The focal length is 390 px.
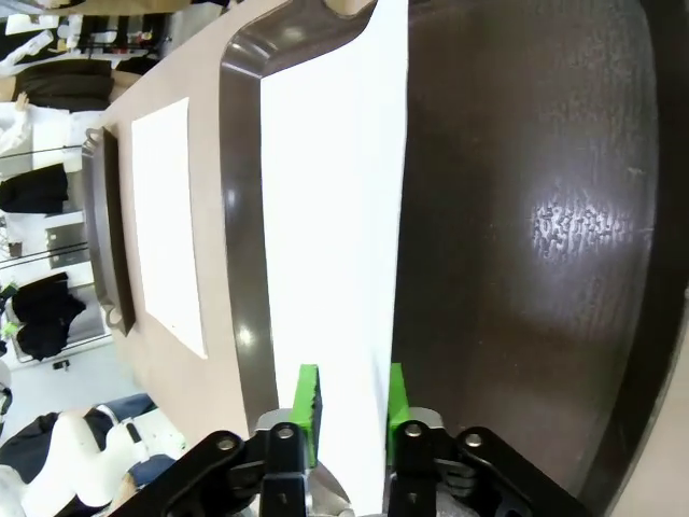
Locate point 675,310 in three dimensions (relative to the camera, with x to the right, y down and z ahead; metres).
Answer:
(0.130, 0.016, 0.115)

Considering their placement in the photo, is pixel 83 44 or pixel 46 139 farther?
pixel 46 139

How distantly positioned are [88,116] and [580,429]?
15.510 ft

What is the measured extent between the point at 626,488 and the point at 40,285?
185.87 inches

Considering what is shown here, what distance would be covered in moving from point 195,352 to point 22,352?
4.733m

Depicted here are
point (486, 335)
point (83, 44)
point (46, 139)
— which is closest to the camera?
point (486, 335)

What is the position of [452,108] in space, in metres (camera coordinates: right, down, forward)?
(0.049, -0.077, 0.170)

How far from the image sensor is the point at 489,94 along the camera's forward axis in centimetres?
15.6

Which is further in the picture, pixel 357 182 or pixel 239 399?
pixel 239 399

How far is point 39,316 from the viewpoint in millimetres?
3257

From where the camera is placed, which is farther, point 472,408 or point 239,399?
point 239,399

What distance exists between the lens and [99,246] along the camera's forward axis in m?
0.792

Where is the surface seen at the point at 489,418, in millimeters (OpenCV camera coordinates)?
(75, 79, 189)

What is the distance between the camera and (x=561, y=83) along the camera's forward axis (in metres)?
0.132

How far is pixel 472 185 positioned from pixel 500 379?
0.097 metres

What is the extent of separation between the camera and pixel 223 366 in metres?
0.405

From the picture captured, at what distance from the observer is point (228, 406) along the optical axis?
0.421 meters

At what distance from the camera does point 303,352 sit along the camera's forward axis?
0.288 meters

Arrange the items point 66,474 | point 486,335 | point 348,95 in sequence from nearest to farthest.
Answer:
point 486,335
point 348,95
point 66,474

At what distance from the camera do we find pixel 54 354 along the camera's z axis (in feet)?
11.064

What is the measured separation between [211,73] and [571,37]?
1.004 ft

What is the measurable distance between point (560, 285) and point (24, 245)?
470.2 cm

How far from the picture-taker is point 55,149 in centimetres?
324.1
